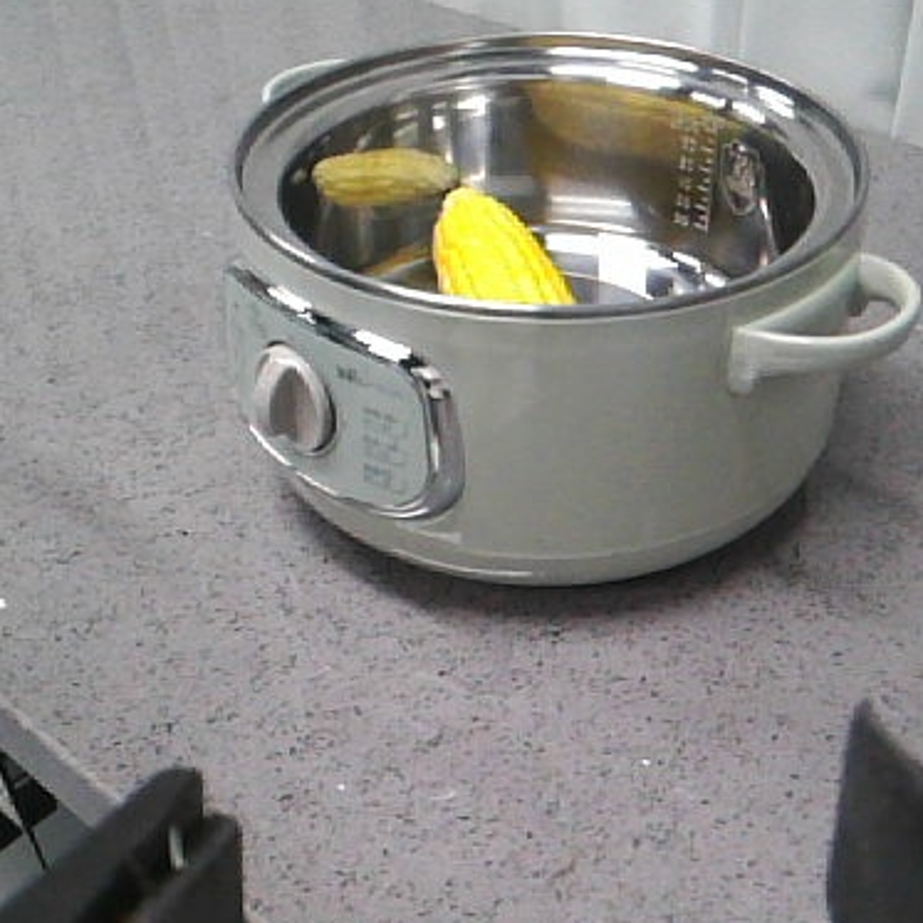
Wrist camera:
delta to the corn at pixel (367, 176) (gripper frame):
Left by 7 centimetres; up by 2 centimetres; forward by 44 centimetres.
lateral correction for the round knob:
Left.
the pot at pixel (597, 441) left/right of gripper:
Right.
forward TCP travel left to the round knob:
31 centimetres.
range to the pot:
40 centimetres.
